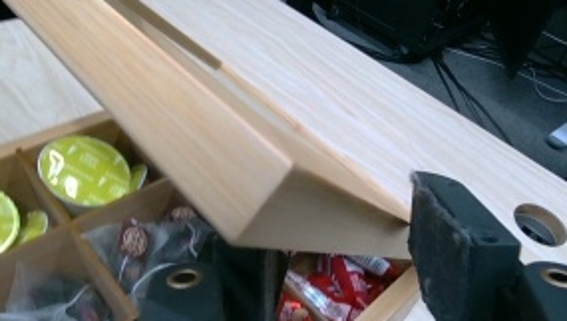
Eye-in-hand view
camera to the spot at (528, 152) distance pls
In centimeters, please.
150.5 cm
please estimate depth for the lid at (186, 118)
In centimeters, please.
6.1 cm
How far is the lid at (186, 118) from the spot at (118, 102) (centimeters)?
1.4 cm
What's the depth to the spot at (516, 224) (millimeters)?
381 mm
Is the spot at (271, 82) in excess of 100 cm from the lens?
nope
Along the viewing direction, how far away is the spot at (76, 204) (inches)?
10.3 in
